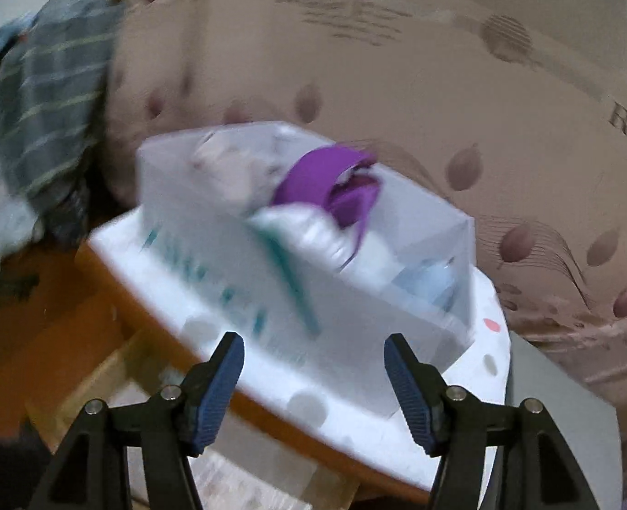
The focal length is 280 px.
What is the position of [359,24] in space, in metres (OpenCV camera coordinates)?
(0.074, -0.368, 0.333)

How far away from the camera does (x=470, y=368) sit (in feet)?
0.867

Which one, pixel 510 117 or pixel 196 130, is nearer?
pixel 510 117

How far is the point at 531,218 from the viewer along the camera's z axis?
14.05 inches

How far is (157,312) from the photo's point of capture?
0.213 meters

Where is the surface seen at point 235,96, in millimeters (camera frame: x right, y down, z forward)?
(-157, -321, 492)

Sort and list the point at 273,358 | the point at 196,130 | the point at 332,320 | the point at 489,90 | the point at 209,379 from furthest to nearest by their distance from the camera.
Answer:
1. the point at 196,130
2. the point at 489,90
3. the point at 273,358
4. the point at 332,320
5. the point at 209,379

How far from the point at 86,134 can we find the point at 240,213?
102.4cm

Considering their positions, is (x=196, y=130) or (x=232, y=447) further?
(x=196, y=130)

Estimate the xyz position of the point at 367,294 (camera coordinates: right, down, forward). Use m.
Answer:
(0.028, 0.021, 0.147)

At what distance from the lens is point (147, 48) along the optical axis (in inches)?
18.39

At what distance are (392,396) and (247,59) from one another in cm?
57.6

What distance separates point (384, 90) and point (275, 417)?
0.455 m

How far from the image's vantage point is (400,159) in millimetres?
439

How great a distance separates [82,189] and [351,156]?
40.71 inches

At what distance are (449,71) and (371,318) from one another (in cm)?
39.1

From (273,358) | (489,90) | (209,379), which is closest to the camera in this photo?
(209,379)

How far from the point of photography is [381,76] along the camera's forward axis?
37.3 centimetres

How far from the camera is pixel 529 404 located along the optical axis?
0.058 meters

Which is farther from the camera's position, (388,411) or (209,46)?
(209,46)

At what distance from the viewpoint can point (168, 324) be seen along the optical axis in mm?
208

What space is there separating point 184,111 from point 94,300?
0.617 m

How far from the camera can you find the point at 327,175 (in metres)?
0.242
